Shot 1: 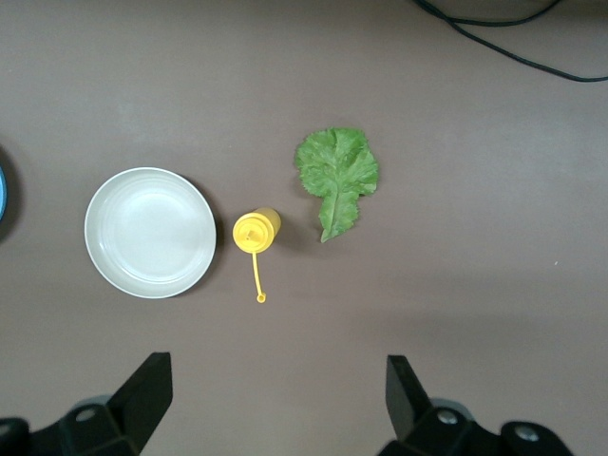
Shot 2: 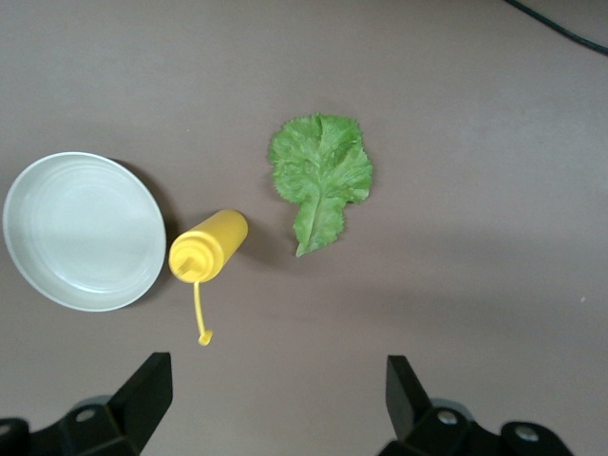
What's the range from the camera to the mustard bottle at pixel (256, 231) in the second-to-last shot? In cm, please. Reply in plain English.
Its depth is about 41.2 centimeters.
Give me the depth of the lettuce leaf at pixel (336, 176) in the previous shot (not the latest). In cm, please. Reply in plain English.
Around 53.7 centimeters.
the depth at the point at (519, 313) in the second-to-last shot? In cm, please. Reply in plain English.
The camera is 57.1 centimeters from the point at (519, 313) in the second-to-last shot.
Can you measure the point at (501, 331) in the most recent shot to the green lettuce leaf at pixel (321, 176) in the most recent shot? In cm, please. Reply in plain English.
Somewhere around 30.6 centimeters.
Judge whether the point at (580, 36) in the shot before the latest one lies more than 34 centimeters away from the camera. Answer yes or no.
Yes.
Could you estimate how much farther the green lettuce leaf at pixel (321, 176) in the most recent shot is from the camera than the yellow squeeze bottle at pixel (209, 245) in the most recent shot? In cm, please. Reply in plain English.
The green lettuce leaf at pixel (321, 176) in the most recent shot sits 10.7 centimeters further back.
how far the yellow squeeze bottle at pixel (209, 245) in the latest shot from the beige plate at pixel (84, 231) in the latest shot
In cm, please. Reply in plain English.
It's about 24.1 centimeters.
